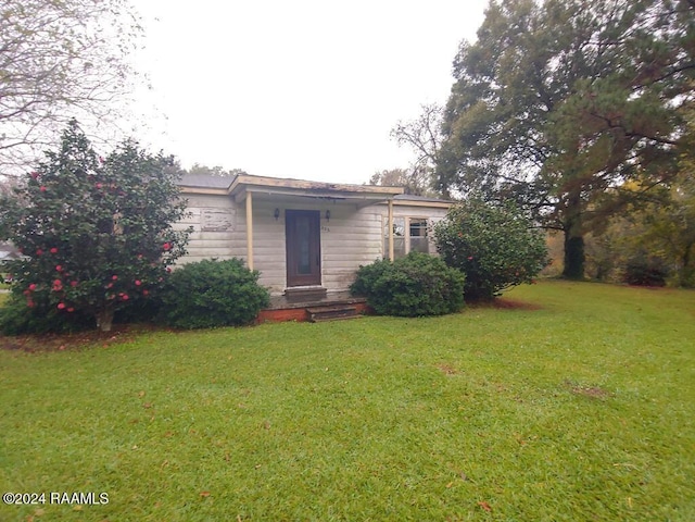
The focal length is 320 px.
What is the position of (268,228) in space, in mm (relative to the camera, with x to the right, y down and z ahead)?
(-1970, -801, 7992)

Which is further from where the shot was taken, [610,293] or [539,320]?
[610,293]

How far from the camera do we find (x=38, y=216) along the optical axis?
491 cm

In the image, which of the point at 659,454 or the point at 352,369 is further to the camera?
the point at 352,369

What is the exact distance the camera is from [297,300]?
759cm

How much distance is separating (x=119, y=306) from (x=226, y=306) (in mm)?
1774

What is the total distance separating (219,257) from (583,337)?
749 cm

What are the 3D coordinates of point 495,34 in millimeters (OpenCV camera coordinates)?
(7243, -11063, 15609)

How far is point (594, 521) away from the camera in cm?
177

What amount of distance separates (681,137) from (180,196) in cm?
1184

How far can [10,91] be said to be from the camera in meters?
6.71

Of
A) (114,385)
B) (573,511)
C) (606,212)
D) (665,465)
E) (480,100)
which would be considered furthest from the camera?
(480,100)

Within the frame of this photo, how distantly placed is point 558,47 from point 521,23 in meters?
5.18

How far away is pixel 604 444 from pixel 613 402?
918mm

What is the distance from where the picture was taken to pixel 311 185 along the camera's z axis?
715cm

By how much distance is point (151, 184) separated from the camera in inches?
216

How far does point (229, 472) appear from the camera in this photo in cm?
214

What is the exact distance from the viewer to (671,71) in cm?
699

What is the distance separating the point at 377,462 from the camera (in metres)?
2.24

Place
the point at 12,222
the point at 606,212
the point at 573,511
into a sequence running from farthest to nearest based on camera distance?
the point at 606,212
the point at 12,222
the point at 573,511

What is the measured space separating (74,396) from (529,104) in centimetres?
1844

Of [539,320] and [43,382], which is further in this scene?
[539,320]

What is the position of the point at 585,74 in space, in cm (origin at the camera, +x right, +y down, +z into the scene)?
(917, -716, 1229)
